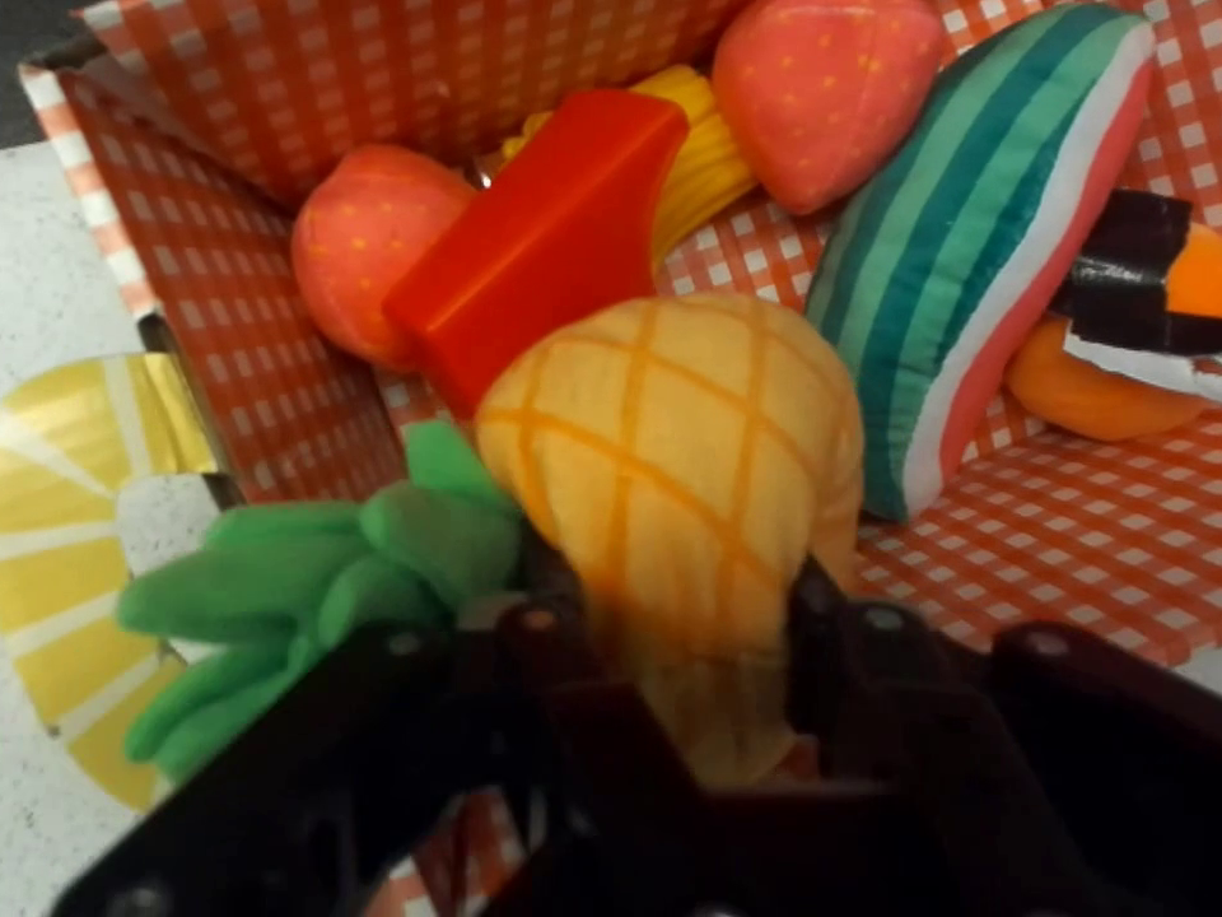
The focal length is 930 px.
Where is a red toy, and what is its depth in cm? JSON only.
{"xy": [542, 234], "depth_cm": 18.5}
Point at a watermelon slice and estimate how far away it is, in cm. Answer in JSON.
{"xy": [969, 255], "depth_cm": 20.9}
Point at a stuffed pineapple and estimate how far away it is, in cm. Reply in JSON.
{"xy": [674, 447], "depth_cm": 14.0}
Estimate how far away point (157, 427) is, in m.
0.159
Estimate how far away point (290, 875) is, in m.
0.089
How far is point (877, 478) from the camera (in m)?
0.228
